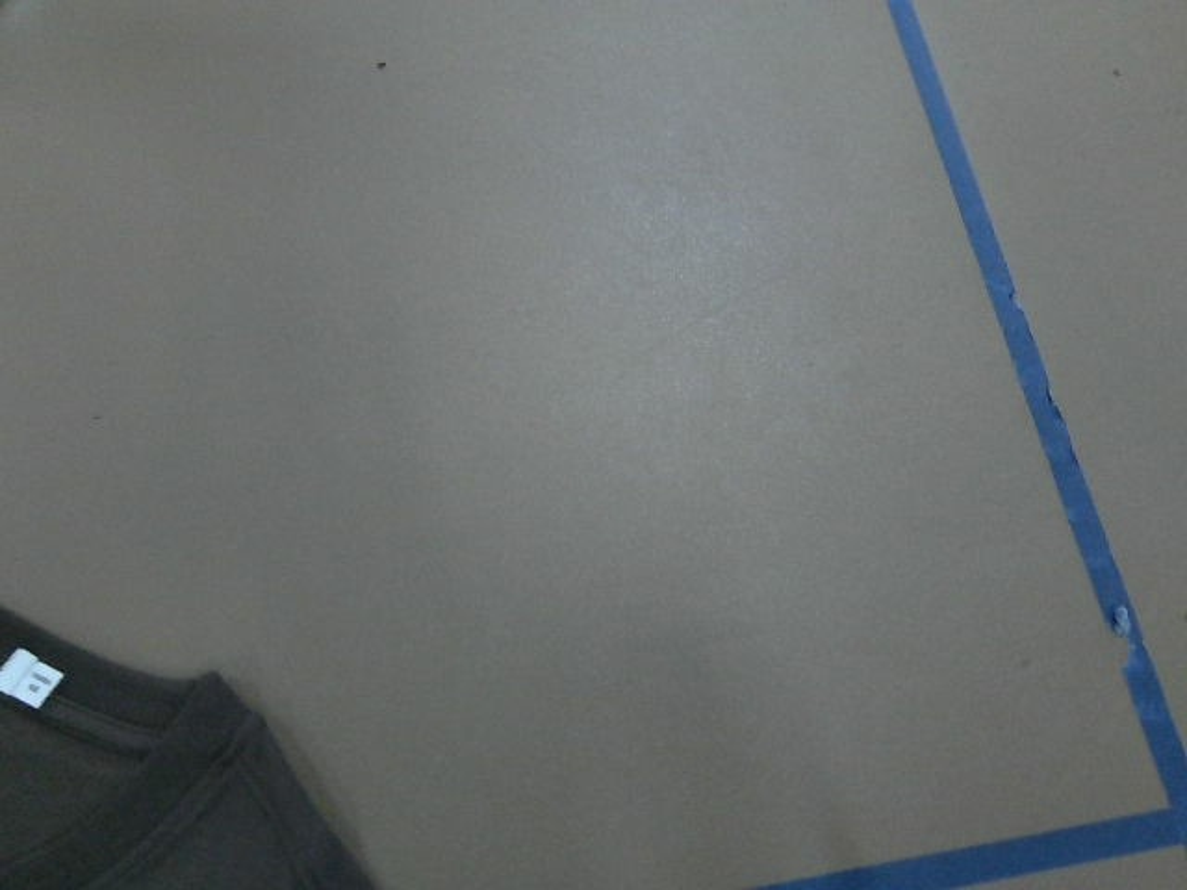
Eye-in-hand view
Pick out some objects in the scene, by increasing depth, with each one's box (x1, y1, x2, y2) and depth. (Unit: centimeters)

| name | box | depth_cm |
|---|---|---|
| blue tape | [762, 810, 1180, 890] | 25.0 |
| blue tape | [888, 0, 1187, 842] | 25.9 |
| dark gray shirt | [0, 606, 375, 890] | 26.0 |

